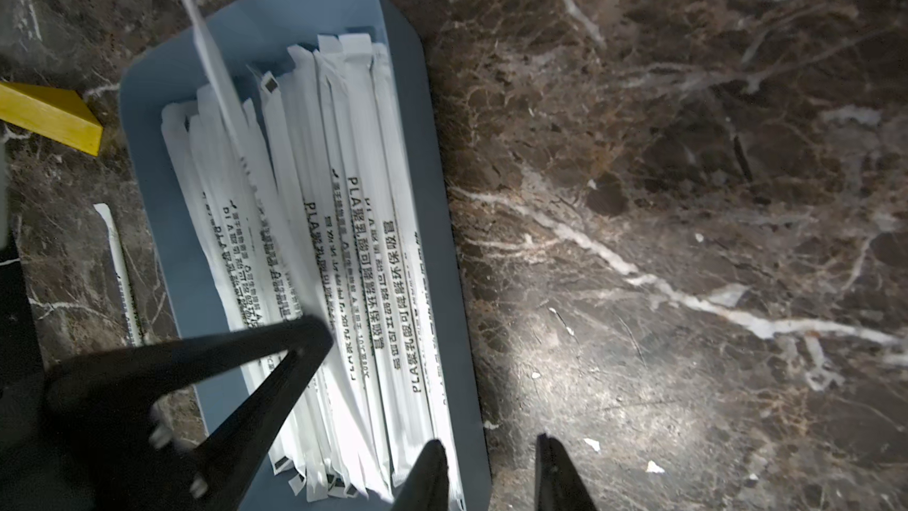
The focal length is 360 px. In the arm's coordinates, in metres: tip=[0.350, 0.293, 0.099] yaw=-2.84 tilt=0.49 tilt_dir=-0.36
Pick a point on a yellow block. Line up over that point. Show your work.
Yellow block: at (65, 127)
Going straight down, the gripper lands at: (557, 332)
Offset right in the image ≈ -0.383 m
Offset up in the image ≈ 0.105 m
Image right, in the arm's axes = (cos(yaw), sin(yaw)) = (cos(-2.84), sin(-2.84)) = (-0.955, -0.297)
Image up, in the arm's axes = (-sin(yaw), cos(yaw)) = (0.297, -0.955)
Move = offset right * image right + offset up * image up = -0.383 * (-0.955, -0.297) + 0.105 * (0.297, -0.955) = (0.397, 0.013) m
New position = tip + move = (0.350, 0.293) + (0.397, 0.013) = (0.747, 0.306) m
Distance to move = sqrt(0.397^2 + 0.013^2) = 0.397 m
Lined up already (within 0.02 m)? 0.397 >= 0.02, so no
